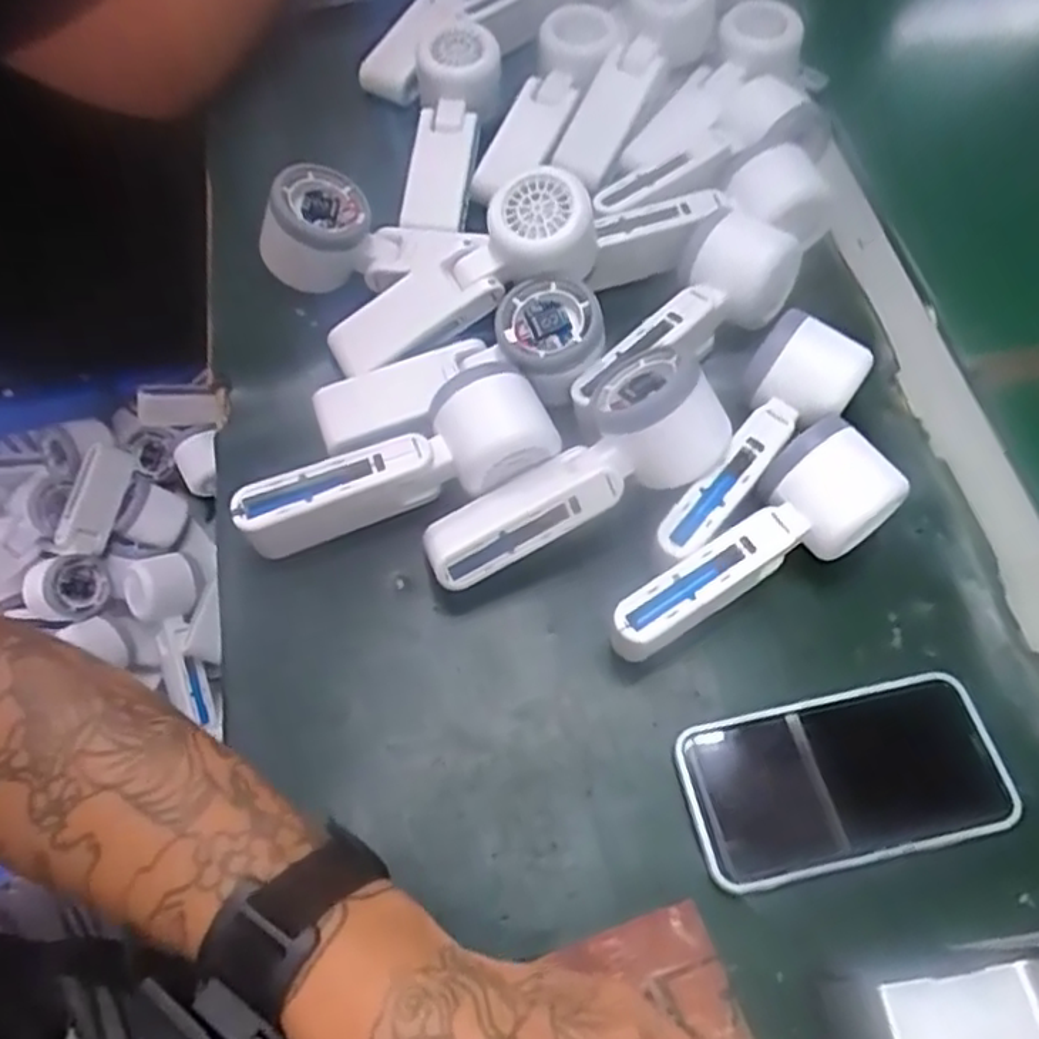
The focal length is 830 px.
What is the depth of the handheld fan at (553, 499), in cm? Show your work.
Edge pixels: (423, 540), (719, 400)
True size across the view ≈ 16.5 cm
Size in the image = sqrt((719 - 423)^2 + (540 - 400)^2) = 327 px
Distance = focal length * true size / size in the image = 830 * 16.5 / 327 = 41.9 cm
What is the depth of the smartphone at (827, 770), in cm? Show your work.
Edge pixels: (690, 816), (993, 741)
True size across the view ≈ 14.5 cm
Size in the image = sqrt((993 - 690)^2 + (816 - 741)^2) = 312 px
Distance = focal length * true size / size in the image = 830 * 14.5 / 312 = 38.6 cm
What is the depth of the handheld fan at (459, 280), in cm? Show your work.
Edge pixels: (328, 335), (593, 218)
True size across the view ≈ 16.5 cm
Size in the image = sqrt((593 - 328)^2 + (335 - 218)^2) = 290 px
Distance = focal length * true size / size in the image = 830 * 16.5 / 290 = 47.2 cm
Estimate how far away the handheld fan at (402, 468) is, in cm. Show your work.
Edge pixels: (253, 548), (538, 397)
True size across the view ≈ 16.8 cm
Size in the image = sqrt((538 - 253)^2 + (548 - 397)^2) = 323 px
Distance = focal length * true size / size in the image = 830 * 16.8 / 323 = 43.2 cm
